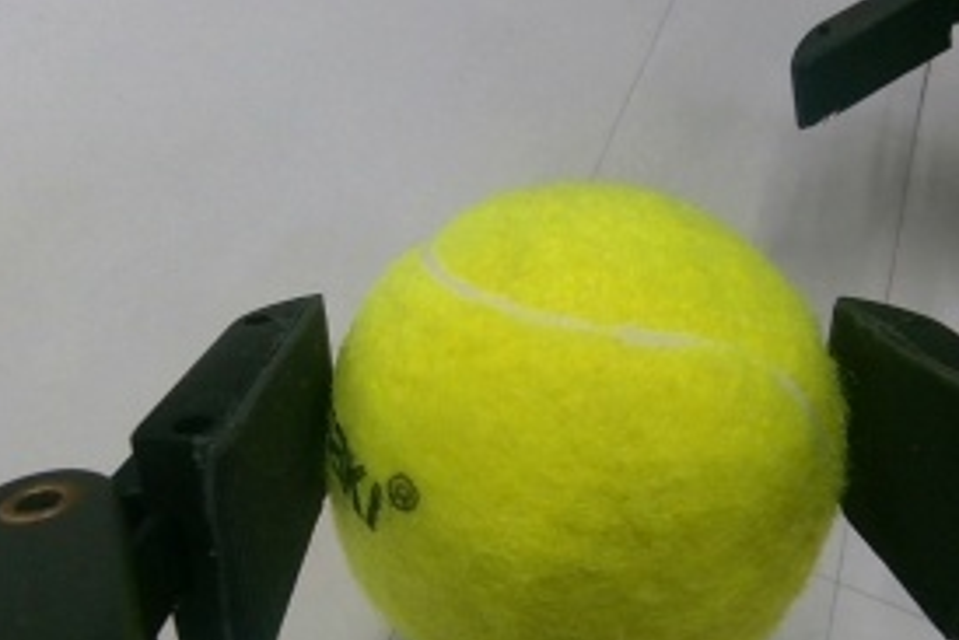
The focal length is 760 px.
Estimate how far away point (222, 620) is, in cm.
7.7
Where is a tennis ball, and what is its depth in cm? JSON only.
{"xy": [586, 431], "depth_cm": 6.5}
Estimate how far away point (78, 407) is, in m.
0.17
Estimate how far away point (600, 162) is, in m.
0.23
